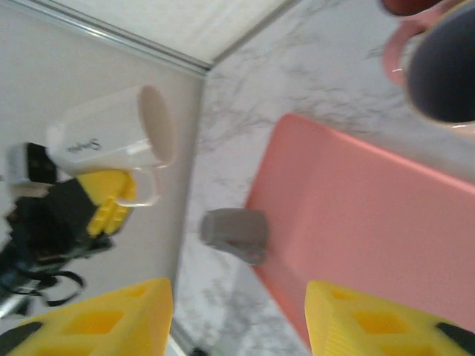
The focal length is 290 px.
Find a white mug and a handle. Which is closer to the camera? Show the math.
White mug: at (122, 130), depth ~ 26.0 cm
Handle: at (410, 29), depth ~ 22.7 cm
Compare the depths: 22.7 < 26.0
Closer: handle
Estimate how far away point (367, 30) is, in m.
0.396
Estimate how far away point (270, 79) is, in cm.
57.9
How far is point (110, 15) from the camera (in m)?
0.708
